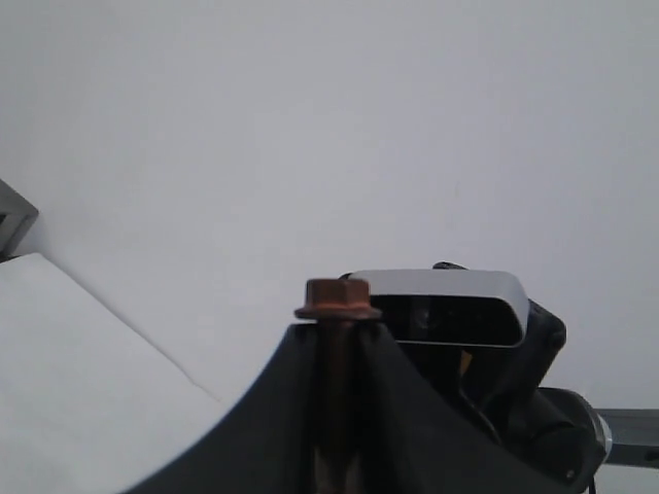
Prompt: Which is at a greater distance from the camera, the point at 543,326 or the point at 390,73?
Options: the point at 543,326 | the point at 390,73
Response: the point at 390,73

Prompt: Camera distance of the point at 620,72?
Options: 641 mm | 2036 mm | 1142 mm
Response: 641 mm

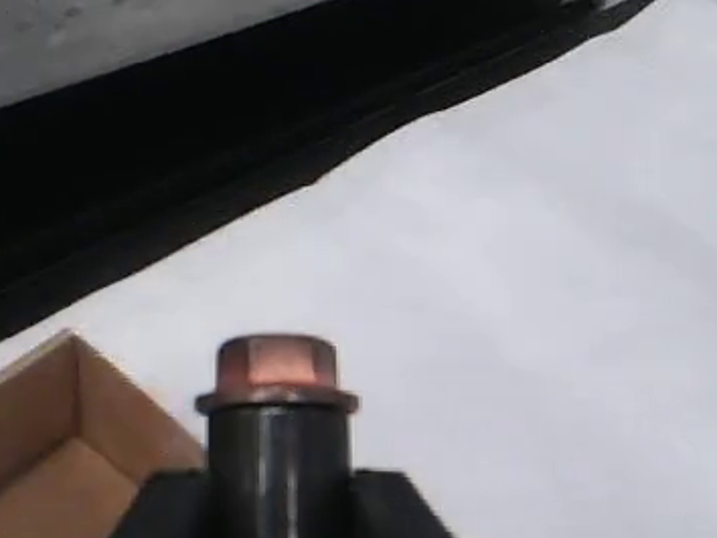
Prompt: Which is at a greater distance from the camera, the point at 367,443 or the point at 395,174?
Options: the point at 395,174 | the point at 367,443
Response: the point at 395,174

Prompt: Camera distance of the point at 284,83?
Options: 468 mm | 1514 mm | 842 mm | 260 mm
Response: 468 mm

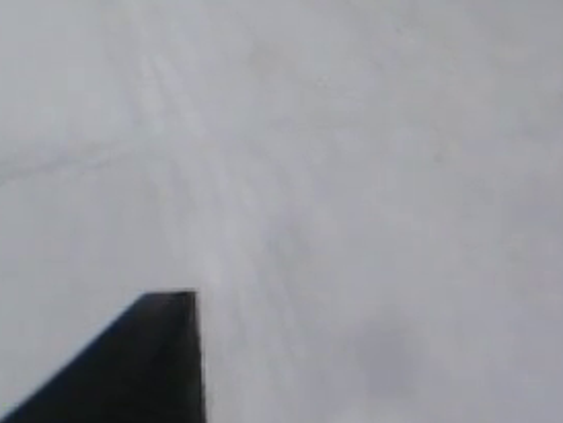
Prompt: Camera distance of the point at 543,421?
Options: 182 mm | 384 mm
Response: 384 mm

